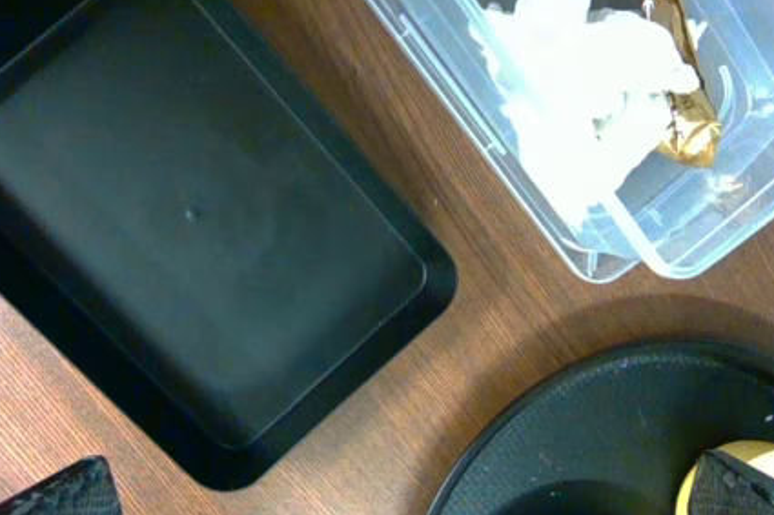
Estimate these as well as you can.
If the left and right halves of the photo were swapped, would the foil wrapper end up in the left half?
Yes.
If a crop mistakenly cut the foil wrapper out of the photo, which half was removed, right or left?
Right.
